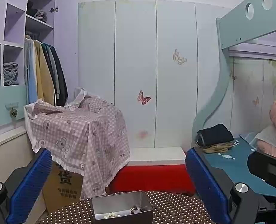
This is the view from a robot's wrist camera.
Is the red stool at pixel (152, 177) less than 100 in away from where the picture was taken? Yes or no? Yes.
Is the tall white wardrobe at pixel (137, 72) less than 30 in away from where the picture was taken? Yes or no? No.
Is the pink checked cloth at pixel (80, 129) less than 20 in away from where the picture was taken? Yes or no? No.
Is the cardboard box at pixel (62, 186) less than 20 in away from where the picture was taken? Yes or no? No.
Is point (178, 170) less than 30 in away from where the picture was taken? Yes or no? No.
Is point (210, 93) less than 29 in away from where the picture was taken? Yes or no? No.
